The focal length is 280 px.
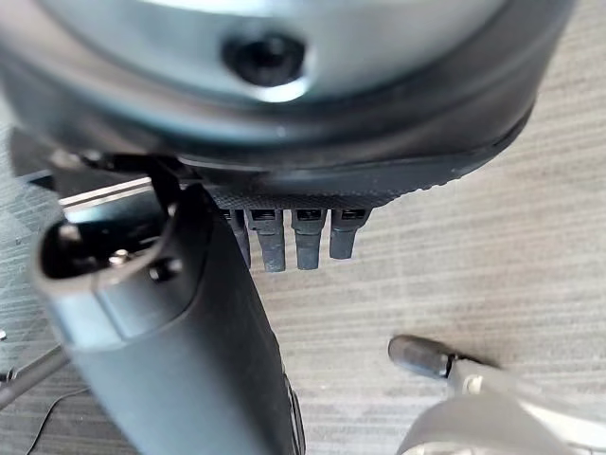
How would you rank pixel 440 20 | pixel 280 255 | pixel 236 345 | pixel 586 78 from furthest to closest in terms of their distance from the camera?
pixel 586 78 → pixel 280 255 → pixel 236 345 → pixel 440 20

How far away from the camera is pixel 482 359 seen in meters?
0.53

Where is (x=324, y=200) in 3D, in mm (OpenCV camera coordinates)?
(7, -12, 91)

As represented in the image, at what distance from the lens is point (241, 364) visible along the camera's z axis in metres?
0.06

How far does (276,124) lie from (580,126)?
683 millimetres

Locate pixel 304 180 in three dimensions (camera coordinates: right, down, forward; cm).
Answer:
(0.1, -1.4, 6.9)

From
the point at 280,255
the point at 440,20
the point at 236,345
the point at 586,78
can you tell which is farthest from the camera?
the point at 586,78

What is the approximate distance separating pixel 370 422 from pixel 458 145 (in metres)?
0.69

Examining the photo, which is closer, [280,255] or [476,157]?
[476,157]

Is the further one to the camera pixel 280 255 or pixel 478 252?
pixel 478 252

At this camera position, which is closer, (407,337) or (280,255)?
(280,255)

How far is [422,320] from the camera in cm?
57.8

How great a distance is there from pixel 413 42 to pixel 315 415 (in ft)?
2.48

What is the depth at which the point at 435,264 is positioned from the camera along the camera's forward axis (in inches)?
22.56

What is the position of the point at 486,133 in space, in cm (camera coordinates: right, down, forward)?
(3.9, -2.2, 6.1)

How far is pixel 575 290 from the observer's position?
0.49 meters

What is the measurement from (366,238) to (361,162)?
58.6cm

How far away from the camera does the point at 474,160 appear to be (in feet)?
0.22

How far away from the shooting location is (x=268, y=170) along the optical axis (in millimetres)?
63

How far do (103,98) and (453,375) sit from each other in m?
0.60

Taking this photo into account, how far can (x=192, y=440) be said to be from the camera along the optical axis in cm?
6.2

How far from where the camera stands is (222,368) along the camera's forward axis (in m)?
0.06

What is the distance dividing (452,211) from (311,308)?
1.223 feet
